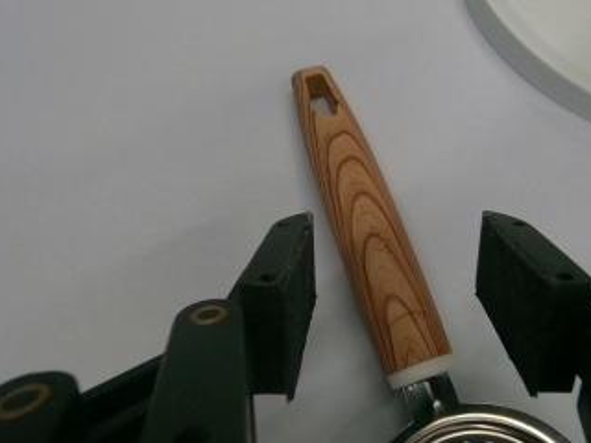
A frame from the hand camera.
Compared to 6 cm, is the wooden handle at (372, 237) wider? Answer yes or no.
no
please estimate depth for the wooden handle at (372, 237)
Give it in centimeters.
Its depth is about 15.0 cm.
